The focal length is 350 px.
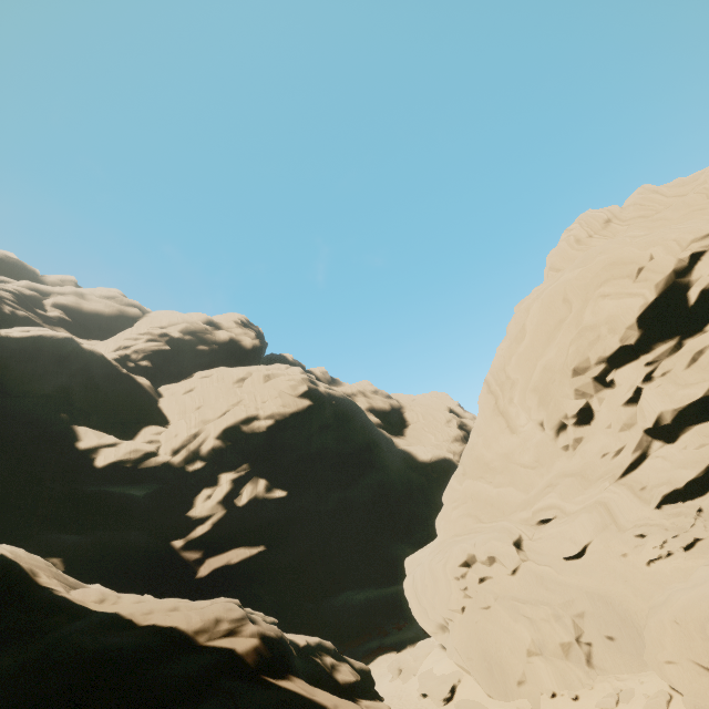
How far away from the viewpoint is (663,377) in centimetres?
1777

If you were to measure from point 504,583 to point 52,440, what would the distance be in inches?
1796

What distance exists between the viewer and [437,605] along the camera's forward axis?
69.1 ft

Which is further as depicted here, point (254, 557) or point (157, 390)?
point (157, 390)

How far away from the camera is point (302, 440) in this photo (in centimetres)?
5081

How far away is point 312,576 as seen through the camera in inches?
1617

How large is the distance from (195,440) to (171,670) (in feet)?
133

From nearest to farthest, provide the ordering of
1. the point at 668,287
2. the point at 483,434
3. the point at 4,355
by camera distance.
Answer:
the point at 668,287
the point at 483,434
the point at 4,355

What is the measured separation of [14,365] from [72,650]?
54.5 metres

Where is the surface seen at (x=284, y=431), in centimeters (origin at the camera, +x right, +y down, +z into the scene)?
(-958, 1049, 4828)

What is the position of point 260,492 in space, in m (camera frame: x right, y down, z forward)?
(-11.21, 16.52, 42.47)

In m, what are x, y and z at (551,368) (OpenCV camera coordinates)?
(11.94, 0.84, 21.53)

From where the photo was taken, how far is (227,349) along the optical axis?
72000 millimetres

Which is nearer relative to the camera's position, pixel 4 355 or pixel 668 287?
pixel 668 287

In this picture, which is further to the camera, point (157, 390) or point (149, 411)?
point (157, 390)

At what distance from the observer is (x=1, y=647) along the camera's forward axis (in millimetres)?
7336

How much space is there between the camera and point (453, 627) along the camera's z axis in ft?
63.2

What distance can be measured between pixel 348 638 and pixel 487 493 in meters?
30.4

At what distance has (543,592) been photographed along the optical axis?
1650cm

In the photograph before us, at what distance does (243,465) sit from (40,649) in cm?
3822

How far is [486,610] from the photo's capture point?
1775 centimetres

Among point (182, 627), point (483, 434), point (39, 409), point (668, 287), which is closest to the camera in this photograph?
point (182, 627)

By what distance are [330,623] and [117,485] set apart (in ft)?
92.9
